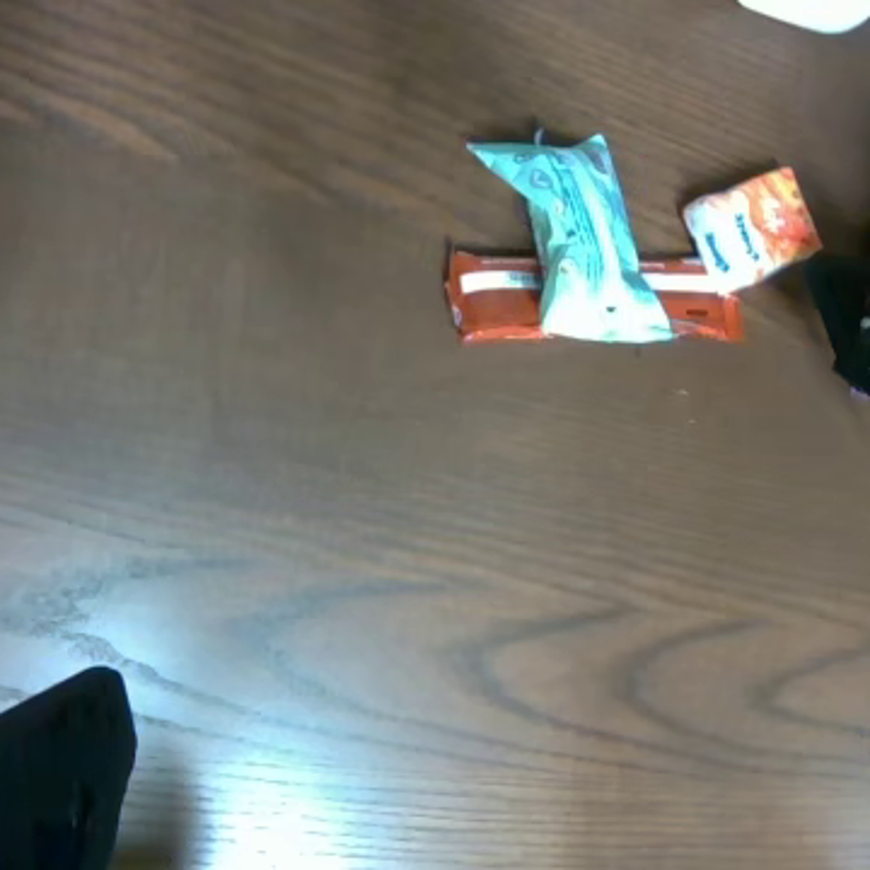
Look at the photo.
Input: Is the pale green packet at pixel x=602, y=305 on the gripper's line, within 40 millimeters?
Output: no
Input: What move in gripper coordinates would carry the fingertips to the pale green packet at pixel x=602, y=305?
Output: right 50 millimeters, down 37 millimeters and forward 296 millimeters
